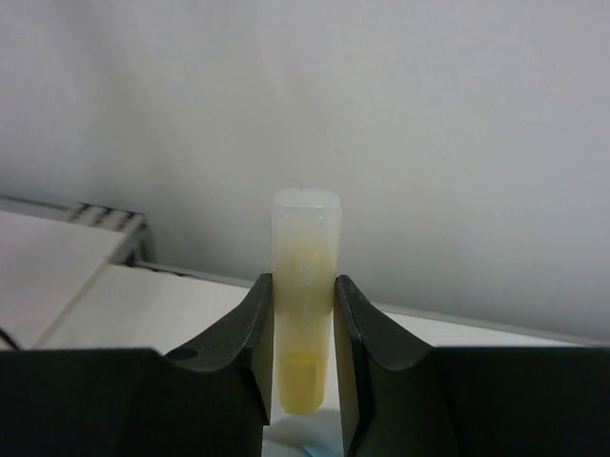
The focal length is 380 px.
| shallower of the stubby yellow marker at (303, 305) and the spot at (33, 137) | The stubby yellow marker at (303, 305) |
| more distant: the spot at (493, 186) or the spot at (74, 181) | The spot at (74, 181) |
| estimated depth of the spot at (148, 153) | 0.44 meters |
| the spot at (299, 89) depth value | 0.38 meters |
